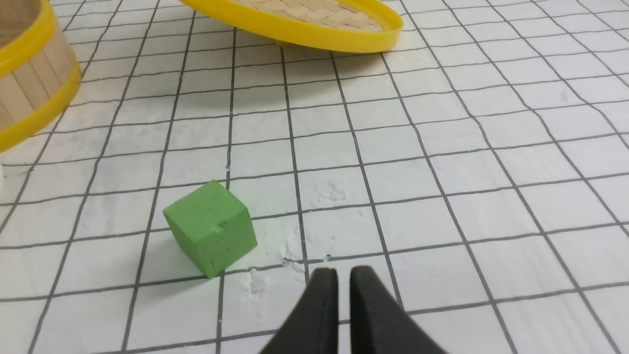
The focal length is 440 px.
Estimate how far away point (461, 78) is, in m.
0.40
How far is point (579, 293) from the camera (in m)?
0.24
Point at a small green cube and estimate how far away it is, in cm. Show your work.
Location: (208, 219)
Edge pixels: (190, 193), (235, 260)
Apparent span = √((235 - 190)² + (260 - 193)²) = 81 px
Actual span ≈ 4.6 cm
Depth = focal length × actual span / apparent span = 440 × 4.6 / 81 = 25.0 cm
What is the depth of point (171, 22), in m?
0.51
